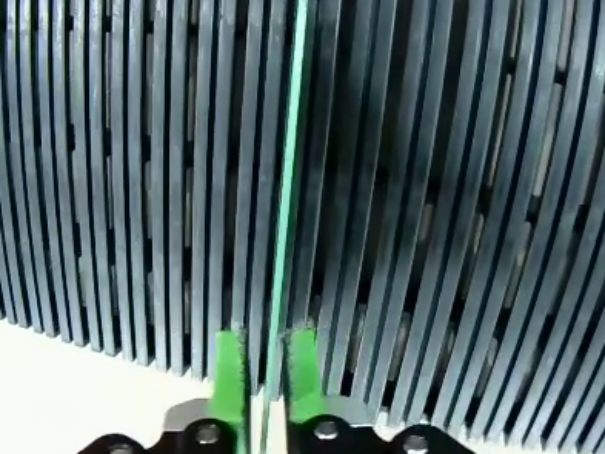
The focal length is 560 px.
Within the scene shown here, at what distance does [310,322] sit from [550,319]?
0.282 ft

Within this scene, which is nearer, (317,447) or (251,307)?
(317,447)

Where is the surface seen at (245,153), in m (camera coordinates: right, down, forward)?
(-0.018, -0.024, 0.178)

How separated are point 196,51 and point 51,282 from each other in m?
0.12

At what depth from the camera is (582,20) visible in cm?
14.0

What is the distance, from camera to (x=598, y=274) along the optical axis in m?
0.17

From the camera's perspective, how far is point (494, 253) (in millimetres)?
172

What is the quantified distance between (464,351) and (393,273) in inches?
1.52

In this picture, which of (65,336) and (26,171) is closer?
(26,171)

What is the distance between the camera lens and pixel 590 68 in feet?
0.48

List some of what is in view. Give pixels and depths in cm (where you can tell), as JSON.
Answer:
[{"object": "PCB", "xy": [287, 143]}, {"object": "black slotted rack", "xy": [518, 143], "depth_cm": 15.9}]

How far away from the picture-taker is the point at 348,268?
0.616 feet

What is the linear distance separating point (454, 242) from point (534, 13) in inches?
2.96

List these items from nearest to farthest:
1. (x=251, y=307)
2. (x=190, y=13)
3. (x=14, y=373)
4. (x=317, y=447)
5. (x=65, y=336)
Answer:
(x=317, y=447)
(x=190, y=13)
(x=251, y=307)
(x=65, y=336)
(x=14, y=373)

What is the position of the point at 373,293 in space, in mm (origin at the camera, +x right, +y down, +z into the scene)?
(24, 22, 188)

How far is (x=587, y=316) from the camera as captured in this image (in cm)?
17.1

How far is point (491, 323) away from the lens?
7.13 inches

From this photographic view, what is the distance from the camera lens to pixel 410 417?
205 millimetres
